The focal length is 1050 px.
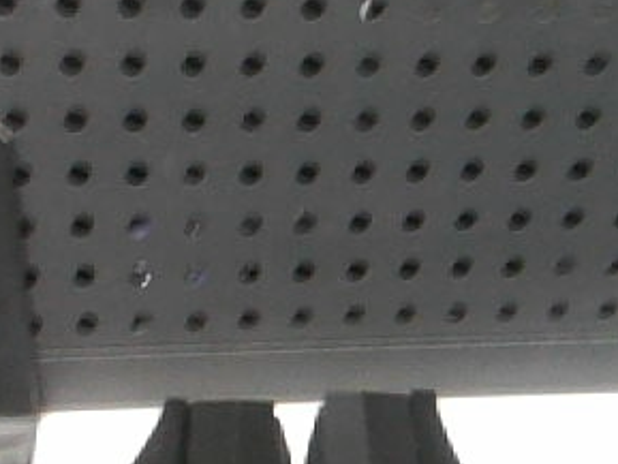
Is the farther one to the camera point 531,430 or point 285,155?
point 531,430

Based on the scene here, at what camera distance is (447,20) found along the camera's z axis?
0.28 metres

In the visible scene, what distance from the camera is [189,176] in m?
0.29

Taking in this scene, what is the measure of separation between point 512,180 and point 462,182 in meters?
0.01

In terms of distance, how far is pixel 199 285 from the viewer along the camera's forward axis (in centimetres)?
30.4

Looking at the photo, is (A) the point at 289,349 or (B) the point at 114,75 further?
(A) the point at 289,349

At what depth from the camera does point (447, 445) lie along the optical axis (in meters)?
0.10

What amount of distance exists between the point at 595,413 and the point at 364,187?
10.7cm

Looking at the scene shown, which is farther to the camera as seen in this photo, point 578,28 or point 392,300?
point 392,300

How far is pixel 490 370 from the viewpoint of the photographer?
329 mm

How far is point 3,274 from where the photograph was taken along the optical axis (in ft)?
0.96

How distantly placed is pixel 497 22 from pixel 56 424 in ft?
0.57

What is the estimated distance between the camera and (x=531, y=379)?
332 millimetres

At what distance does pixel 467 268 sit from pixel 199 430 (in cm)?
21.8

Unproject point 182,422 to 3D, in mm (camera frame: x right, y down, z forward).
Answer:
(-13, 19, 105)

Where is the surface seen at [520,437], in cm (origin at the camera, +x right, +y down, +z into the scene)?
(6.4, 6.2, 32.3)

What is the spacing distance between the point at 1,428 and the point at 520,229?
6.36 inches

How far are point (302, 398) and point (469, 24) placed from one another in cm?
12.5

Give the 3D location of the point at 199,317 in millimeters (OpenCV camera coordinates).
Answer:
(-33, 25, 313)

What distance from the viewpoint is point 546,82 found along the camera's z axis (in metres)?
0.29

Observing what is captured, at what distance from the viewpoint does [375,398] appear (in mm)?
111
